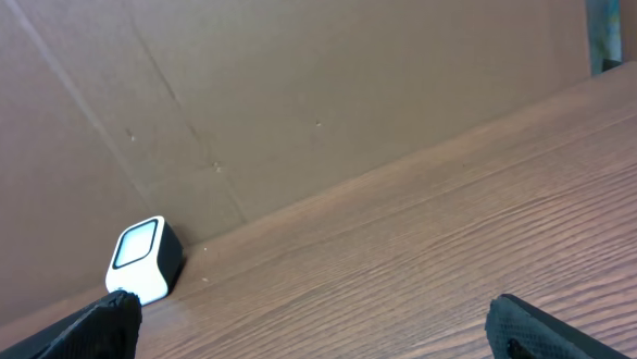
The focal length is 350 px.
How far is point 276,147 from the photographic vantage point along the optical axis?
2.038 ft

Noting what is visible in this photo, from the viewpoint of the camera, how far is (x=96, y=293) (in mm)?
658

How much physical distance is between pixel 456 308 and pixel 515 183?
20.9cm

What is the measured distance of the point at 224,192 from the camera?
2.114ft

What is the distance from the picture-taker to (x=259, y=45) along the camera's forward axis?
558 mm

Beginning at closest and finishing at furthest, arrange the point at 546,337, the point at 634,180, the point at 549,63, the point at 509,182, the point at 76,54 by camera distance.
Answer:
the point at 546,337 < the point at 634,180 < the point at 509,182 < the point at 76,54 < the point at 549,63

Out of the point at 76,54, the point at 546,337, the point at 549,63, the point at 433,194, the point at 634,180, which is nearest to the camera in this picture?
the point at 546,337

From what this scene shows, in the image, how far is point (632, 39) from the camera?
58.7 cm

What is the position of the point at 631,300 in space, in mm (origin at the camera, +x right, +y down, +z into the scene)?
(232, 90, 256)

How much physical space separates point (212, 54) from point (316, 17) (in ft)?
0.57

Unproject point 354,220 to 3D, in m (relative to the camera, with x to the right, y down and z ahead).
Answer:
(0.054, 0.060, 0.518)

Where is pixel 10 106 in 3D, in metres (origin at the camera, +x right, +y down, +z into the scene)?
(-0.491, -0.117, 0.562)

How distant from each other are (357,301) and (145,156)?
0.45 metres

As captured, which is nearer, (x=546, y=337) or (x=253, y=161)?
(x=546, y=337)

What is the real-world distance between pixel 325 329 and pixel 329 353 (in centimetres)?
3.0

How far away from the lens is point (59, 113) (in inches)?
22.54

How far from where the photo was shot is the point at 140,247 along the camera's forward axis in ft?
1.85

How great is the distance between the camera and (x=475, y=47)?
0.58 m

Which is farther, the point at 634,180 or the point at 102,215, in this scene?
the point at 102,215

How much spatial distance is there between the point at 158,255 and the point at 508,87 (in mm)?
646

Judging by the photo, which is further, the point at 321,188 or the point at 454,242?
the point at 321,188

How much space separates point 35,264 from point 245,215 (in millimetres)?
414

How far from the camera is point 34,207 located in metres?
0.63
